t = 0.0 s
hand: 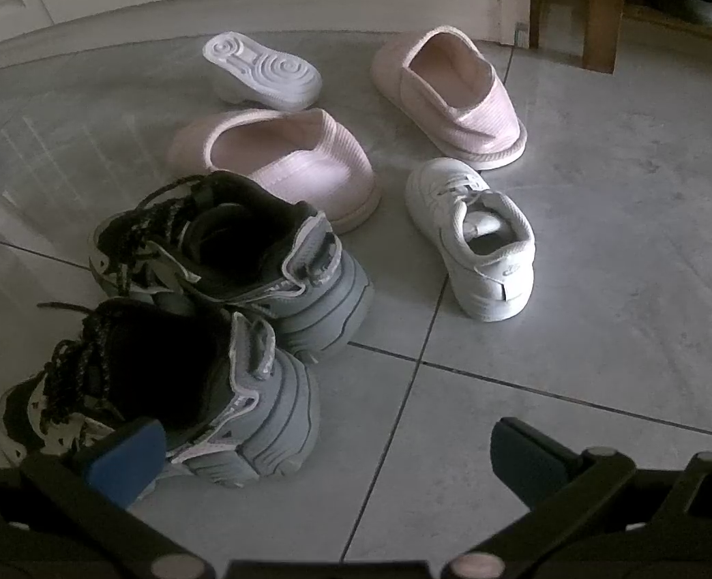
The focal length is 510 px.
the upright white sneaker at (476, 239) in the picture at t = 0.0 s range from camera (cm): 32
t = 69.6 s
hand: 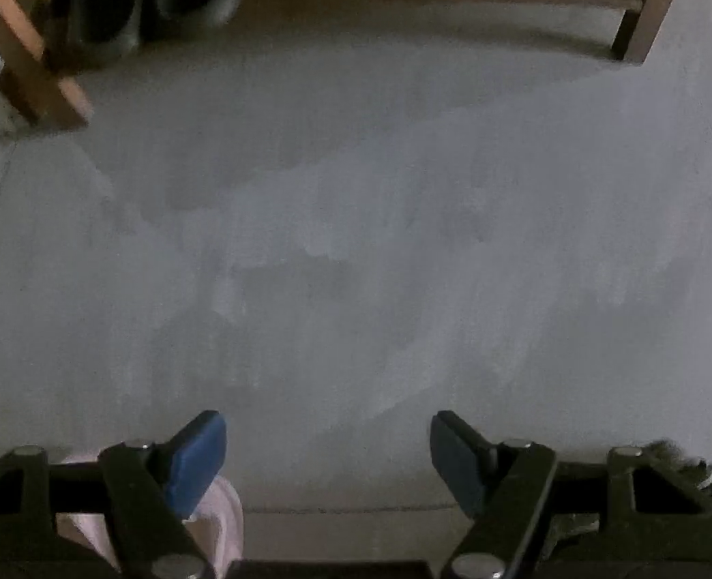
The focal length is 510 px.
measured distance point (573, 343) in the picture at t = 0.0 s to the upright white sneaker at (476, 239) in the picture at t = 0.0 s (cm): 10
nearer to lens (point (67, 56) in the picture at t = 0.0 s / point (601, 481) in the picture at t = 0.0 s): point (601, 481) in the picture at t = 0.0 s
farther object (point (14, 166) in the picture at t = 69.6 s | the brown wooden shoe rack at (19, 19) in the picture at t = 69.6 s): point (14, 166) in the picture at t = 69.6 s
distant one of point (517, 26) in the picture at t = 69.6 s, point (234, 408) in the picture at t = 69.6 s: point (517, 26) in the picture at t = 69.6 s
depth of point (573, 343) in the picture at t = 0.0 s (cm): 32
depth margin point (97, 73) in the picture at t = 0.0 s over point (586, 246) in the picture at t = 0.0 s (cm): 32
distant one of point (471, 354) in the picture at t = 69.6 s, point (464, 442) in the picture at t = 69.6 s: point (471, 354) in the picture at t = 69.6 s
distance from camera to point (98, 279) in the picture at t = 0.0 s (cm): 37
